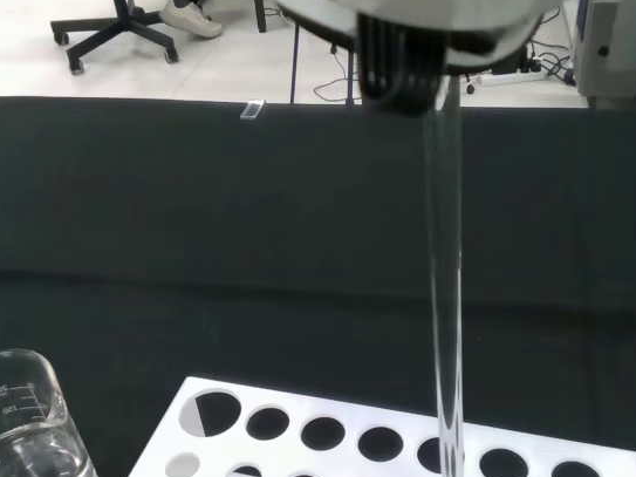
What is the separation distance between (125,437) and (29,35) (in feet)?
10.67

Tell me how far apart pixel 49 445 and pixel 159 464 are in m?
0.08

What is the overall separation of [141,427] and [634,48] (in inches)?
80.97

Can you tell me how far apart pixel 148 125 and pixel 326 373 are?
0.45m

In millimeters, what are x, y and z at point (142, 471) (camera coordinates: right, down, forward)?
(-82, 110, 338)

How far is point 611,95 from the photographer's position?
223.9 cm

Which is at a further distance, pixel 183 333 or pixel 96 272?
pixel 96 272

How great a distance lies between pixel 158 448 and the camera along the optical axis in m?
0.35

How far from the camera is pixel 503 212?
0.64 m

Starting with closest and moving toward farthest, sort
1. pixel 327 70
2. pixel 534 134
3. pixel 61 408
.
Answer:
pixel 61 408
pixel 534 134
pixel 327 70

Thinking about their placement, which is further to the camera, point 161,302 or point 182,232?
point 182,232

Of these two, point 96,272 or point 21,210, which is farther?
point 21,210

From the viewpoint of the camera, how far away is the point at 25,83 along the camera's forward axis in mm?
2902

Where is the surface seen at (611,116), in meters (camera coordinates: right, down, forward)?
(0.317, -0.132, 0.772)

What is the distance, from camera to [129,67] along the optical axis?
2.96 m

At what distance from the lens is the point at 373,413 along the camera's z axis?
0.36m

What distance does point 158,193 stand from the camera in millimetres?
710

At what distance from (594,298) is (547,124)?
0.28 m

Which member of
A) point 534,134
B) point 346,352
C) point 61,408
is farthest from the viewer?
point 534,134

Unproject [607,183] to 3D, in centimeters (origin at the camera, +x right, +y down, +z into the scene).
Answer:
(27.1, -5.2, 66.9)

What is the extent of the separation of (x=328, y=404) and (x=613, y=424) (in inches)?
7.92

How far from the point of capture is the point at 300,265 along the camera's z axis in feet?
1.97

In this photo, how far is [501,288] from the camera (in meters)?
0.56
